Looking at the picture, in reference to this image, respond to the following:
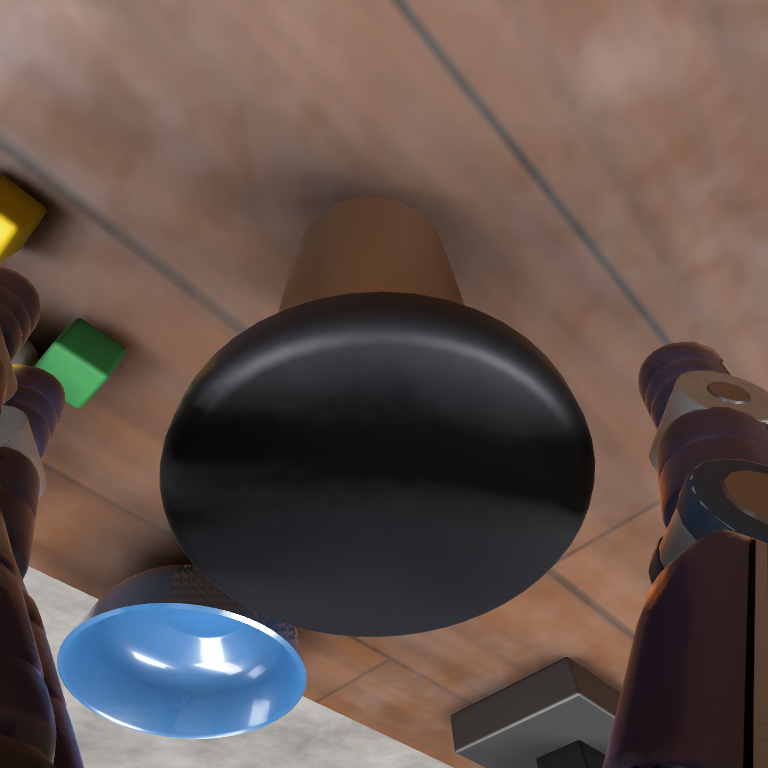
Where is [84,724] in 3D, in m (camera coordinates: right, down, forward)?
(-1.067, 1.213, 2.008)

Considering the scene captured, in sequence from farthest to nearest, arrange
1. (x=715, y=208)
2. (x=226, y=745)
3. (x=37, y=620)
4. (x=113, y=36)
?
1. (x=226, y=745)
2. (x=715, y=208)
3. (x=113, y=36)
4. (x=37, y=620)

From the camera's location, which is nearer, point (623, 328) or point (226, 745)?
point (623, 328)

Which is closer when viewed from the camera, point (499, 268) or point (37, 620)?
point (37, 620)

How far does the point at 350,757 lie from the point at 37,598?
1350 mm

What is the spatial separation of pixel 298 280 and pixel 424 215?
8.4cm

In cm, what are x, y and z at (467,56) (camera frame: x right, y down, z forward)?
(2.6, -10.3, 17.7)

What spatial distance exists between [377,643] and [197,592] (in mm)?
138

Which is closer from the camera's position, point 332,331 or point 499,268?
point 332,331

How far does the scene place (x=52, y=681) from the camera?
2.75 inches

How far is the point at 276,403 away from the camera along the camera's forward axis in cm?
8.4

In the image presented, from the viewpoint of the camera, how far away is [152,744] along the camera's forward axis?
6.900 feet

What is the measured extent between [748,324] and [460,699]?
302 mm

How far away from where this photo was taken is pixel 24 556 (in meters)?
0.089

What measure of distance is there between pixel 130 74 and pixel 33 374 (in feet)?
0.356

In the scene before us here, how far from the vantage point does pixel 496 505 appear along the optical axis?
0.318 feet

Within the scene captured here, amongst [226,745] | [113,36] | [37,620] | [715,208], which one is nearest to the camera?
[37,620]

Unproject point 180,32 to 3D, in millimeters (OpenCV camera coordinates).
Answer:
(-62, -106, 171)

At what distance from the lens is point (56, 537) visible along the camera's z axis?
287 millimetres

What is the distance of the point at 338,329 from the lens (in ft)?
0.257

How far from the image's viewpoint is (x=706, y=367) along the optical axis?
118 mm

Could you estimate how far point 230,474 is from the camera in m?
0.091

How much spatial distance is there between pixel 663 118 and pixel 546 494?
0.514 ft
